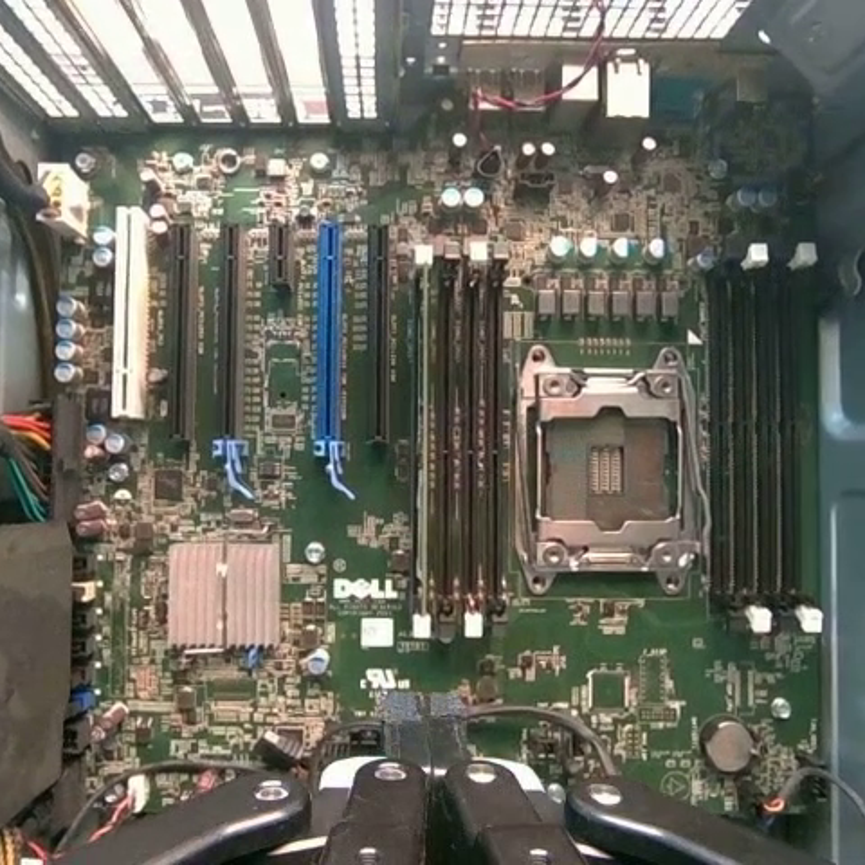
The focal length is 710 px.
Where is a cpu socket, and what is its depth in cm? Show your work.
Pixel: (608, 487)
Opposite edges: (610, 370), (610, 572)
Size in pixels = 572 - 370 = 202 px
Real size ≈ 8.4 cm
Distance = focal length * real size / size in pixels = 710 * 8.4 / 202 = 29.5 cm
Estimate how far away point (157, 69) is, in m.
0.26
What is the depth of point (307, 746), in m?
0.29
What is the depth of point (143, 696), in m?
0.29
